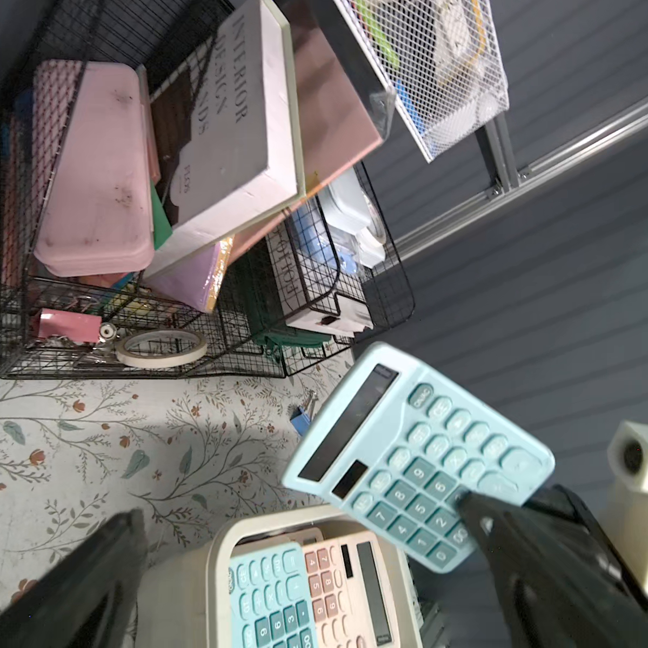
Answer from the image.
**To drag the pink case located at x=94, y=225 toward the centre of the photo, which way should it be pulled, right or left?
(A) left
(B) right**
B

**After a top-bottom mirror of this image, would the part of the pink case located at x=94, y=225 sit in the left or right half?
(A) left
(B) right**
A

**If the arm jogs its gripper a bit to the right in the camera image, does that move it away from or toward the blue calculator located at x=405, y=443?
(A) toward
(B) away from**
A

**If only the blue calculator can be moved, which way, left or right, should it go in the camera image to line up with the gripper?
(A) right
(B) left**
B

